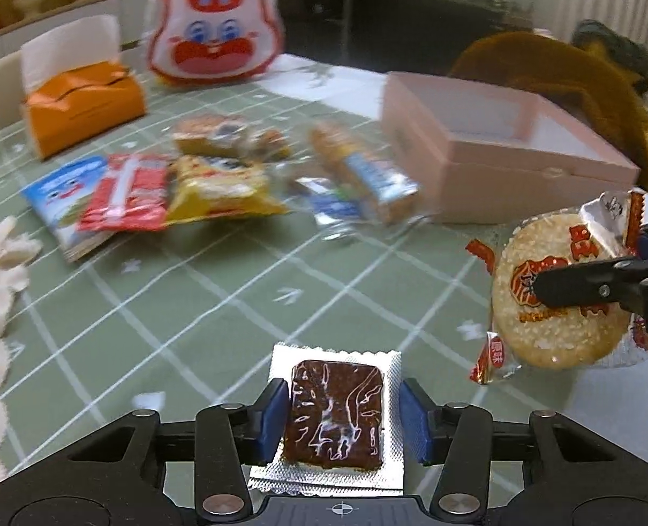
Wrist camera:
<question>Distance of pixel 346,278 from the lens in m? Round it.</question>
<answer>Roughly 0.25 meters.</answer>
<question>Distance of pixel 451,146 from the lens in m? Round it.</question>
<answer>Roughly 0.26 meters.</answer>
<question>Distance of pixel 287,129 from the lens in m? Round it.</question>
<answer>Roughly 0.43 meters.</answer>
